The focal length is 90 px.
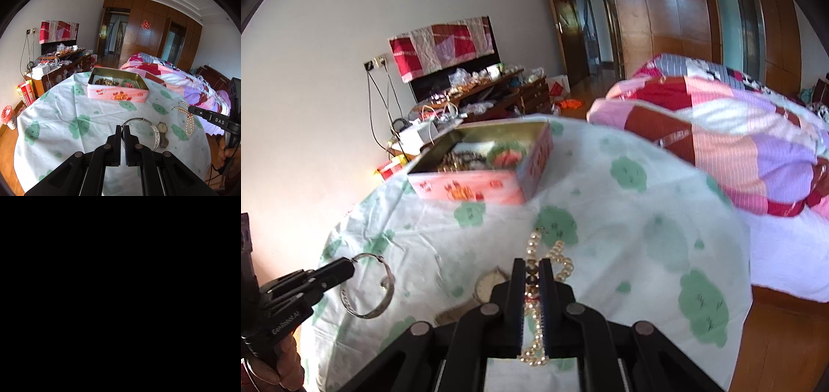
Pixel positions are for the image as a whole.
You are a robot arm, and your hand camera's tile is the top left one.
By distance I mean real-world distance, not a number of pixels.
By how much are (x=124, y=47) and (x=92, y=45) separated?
1.083 meters

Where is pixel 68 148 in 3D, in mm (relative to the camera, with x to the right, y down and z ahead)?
(-99, 84, 138)

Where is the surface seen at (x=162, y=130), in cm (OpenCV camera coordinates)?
(10.8, 6.9, 21.7)

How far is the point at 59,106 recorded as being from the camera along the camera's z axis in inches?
8.19

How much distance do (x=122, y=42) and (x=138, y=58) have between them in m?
1.907

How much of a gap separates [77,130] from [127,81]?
0.839 feet

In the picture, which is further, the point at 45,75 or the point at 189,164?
the point at 45,75

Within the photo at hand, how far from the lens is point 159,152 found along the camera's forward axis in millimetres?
173

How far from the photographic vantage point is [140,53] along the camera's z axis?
1.687 m

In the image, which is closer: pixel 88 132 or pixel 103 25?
pixel 88 132

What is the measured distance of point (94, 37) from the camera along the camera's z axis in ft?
7.479

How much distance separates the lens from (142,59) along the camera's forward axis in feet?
4.239

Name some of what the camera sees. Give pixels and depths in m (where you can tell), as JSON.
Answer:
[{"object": "silver bangle", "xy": [156, 135]}, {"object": "watch", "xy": [162, 127], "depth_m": 0.224}, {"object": "open pink tin", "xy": [117, 93], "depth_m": 0.278}]

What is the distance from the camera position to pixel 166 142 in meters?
0.175

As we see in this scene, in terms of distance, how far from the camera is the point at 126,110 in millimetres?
262

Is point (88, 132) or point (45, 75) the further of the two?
point (45, 75)

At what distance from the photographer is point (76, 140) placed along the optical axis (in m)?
0.159

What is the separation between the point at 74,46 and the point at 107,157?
5.590 feet
